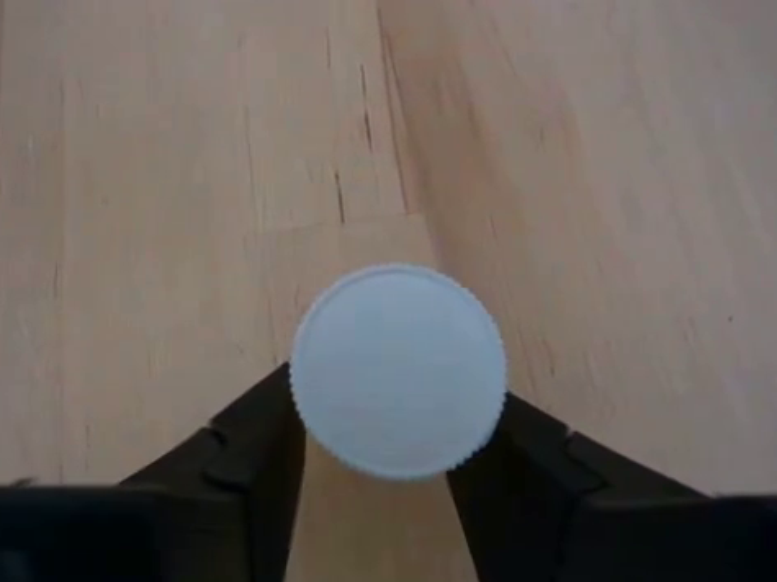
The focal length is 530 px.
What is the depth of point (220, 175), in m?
0.141
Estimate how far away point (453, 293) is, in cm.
6.6
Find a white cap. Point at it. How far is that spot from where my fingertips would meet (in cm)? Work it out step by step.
Where the fingertips would meet: pixel (381, 392), depth: about 11.0 cm
White cap: pixel (399, 360), depth: about 6.5 cm
Forward = object depth - fingertip depth = 6.5 - 11.0 = -4.5 cm
Right of the fingertips: about -0.2 cm
Down from the fingertips: about -1.2 cm
Straight-line distance = sqrt(forward^2 + right^2 + down^2) = sqrt((-4.5)^2 + (-0.2)^2 + (-1.2)^2) = 4.7 cm
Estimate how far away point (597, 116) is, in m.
0.146
